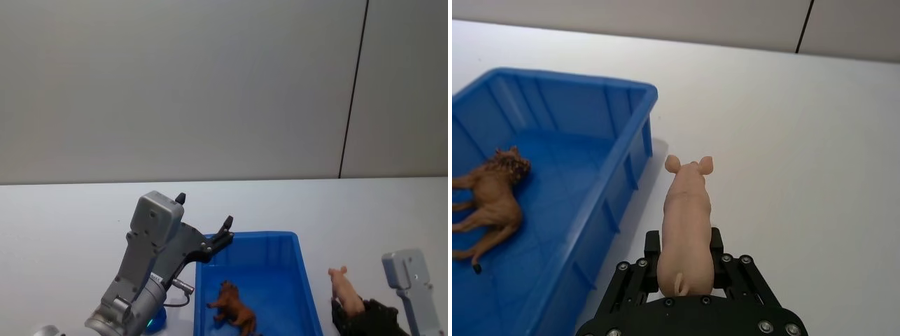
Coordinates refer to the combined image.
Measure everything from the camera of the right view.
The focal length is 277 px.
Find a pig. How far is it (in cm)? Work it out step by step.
Position in the image: (686, 200)
Edges: (662, 225), (711, 225)
Size in the image = 711 − 662 = 49 px
Physical size ≈ 2.7 cm
Distance = focal length × physical size ÷ size in the image = 277 × 2.7 ÷ 49 = 15.3 cm
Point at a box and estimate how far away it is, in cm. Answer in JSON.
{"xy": [592, 85], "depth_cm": 26.0}
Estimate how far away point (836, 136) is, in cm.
30.9
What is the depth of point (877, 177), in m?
0.270
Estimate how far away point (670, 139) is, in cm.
31.0
